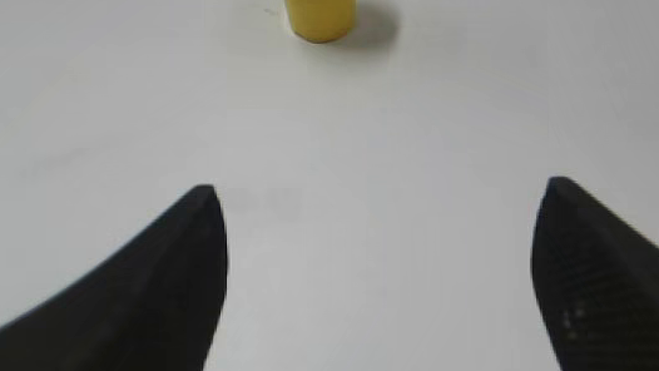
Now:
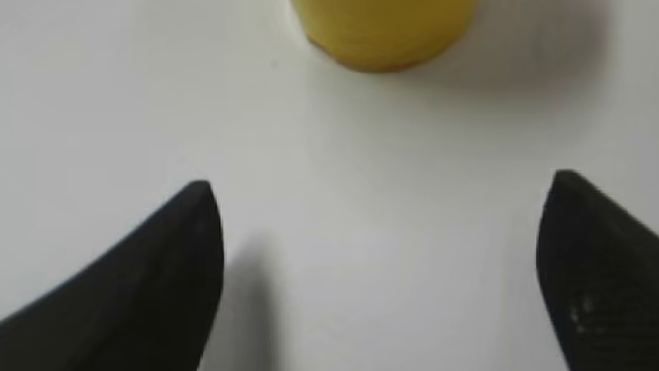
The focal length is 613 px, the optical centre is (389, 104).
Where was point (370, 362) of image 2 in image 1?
[325, 120]
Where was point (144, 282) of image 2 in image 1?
on the gripper
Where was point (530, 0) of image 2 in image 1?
[373, 20]
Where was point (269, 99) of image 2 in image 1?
[283, 53]
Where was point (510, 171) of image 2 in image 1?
[365, 71]
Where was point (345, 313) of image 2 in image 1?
[316, 110]
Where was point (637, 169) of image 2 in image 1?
[404, 69]
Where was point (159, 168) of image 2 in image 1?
[247, 76]
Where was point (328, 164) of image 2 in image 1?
[306, 72]
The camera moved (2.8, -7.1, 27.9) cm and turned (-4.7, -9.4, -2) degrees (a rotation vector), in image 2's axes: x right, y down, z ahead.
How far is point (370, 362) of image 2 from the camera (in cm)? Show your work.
Match in image 1: (325, 120)
Lens distortion: small
With the camera's turn undone = (325, 120) rotated by (4.7, 9.4, 2) degrees = (426, 69)
Parallax in y = 69 − 362 = -293 px
Pixels from centre = 69 − 104 = -35 px
Depth = (focal length × move down − pixels from centre × move ahead) / parallax = (613 × (-7.1) − (-35) × 27.9) / (-293) = (-4352.3 − (-976.5)) / (-293) = -3375.8 / (-293) = 11.5 cm
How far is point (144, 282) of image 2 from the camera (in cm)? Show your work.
Match in image 1: it moves with the camera, so can't triangulate
Depth ≈ 8.4 cm
